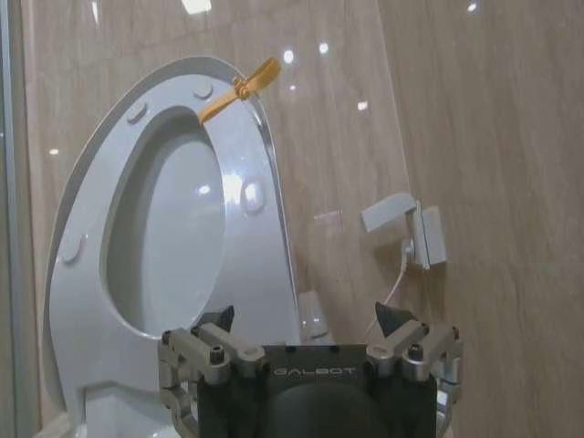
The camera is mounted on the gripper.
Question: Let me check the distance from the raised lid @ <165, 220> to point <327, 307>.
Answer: About 0.383 m.

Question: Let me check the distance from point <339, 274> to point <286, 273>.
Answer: About 0.338 m.

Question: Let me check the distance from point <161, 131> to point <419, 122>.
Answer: About 0.513 m.

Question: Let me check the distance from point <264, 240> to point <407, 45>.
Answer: About 0.483 m.

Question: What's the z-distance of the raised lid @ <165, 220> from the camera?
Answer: About 0.516 m.

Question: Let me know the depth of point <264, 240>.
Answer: About 0.395 m.

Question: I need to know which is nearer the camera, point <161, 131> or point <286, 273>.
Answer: Point <286, 273>.

